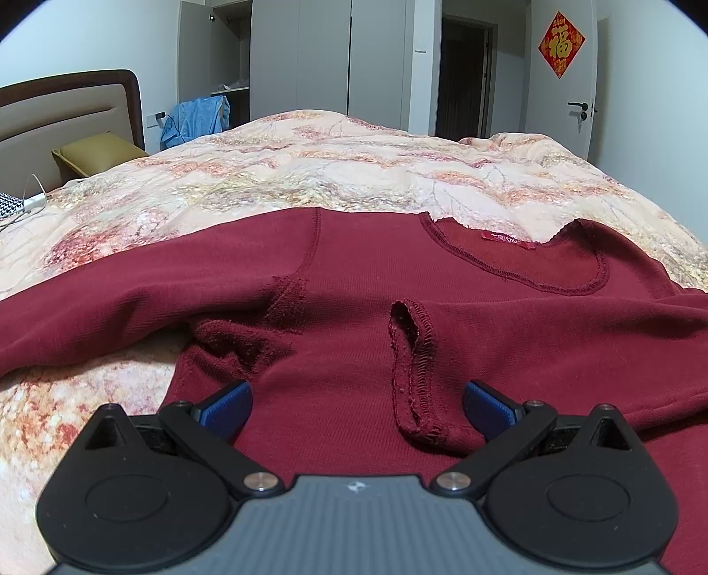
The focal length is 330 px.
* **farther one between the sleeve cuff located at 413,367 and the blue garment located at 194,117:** The blue garment.
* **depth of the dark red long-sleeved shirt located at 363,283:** 18.8 cm.
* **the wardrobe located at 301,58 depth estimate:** 204.2 cm.
